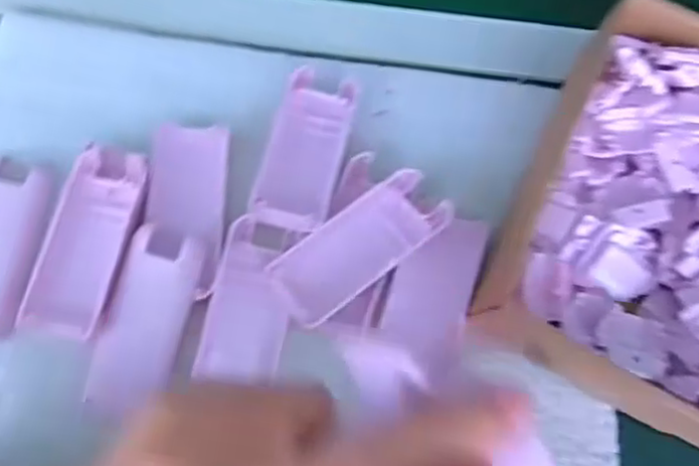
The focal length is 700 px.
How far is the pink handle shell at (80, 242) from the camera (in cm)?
39.2
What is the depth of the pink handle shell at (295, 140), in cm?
40.9
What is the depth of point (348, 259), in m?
0.381
